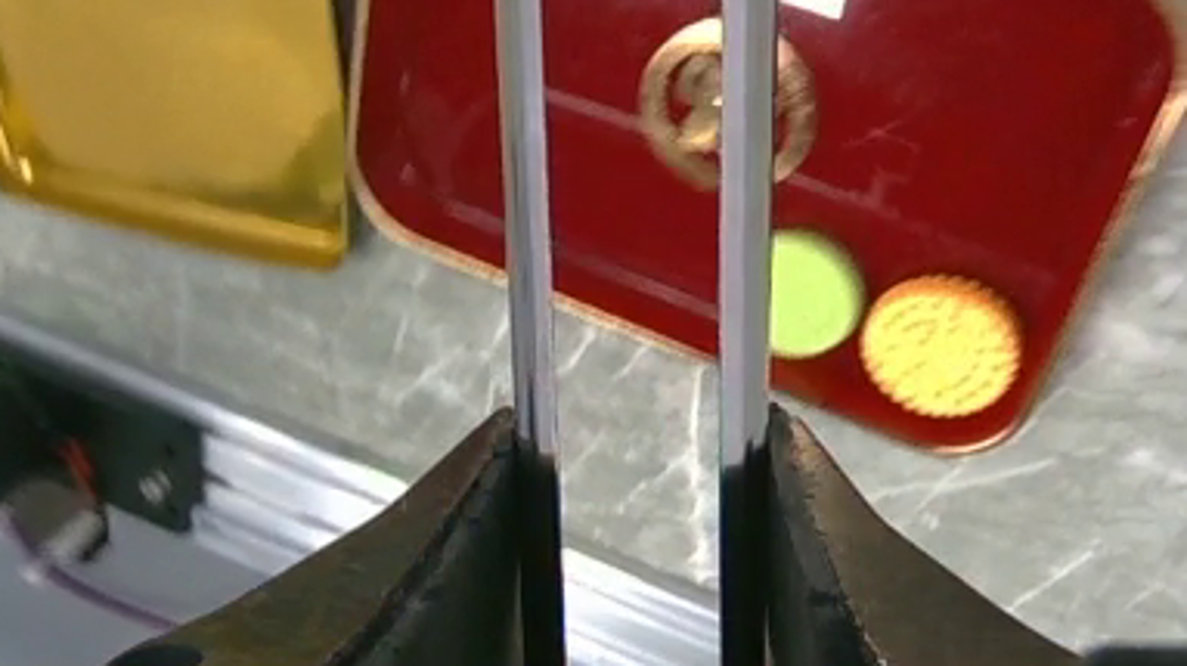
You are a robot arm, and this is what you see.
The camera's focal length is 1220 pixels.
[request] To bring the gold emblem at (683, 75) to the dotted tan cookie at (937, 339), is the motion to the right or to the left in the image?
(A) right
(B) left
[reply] (A) right
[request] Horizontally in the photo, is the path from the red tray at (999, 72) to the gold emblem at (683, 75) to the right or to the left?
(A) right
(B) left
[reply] (B) left
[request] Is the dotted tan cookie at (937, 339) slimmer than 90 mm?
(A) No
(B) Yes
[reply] (B) Yes
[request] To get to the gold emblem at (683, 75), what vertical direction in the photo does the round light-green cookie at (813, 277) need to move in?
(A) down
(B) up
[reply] (B) up
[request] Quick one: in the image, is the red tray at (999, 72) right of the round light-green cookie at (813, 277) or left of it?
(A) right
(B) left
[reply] (A) right
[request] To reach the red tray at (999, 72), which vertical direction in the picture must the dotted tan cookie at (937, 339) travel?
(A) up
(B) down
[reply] (A) up
